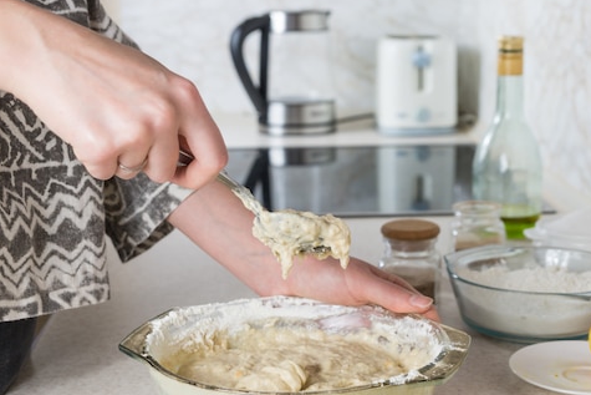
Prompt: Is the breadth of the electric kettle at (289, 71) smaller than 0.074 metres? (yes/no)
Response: No.

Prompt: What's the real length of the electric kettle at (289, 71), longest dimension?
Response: About 0.24 metres.

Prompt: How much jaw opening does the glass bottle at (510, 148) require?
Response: About 0.08 metres.

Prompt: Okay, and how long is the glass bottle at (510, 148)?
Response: About 0.26 metres.

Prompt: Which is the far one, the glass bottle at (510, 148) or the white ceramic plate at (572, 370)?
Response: The glass bottle.

